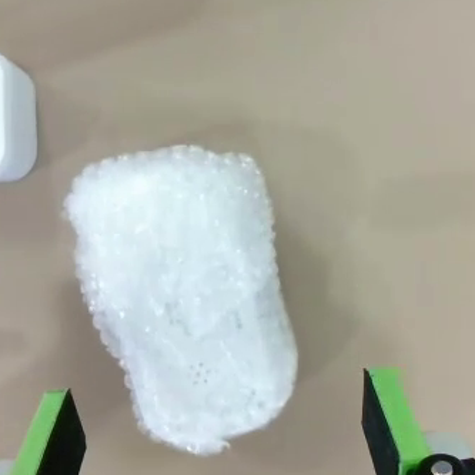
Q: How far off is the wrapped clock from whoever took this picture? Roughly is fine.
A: 23 cm
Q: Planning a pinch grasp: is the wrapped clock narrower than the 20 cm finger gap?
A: yes
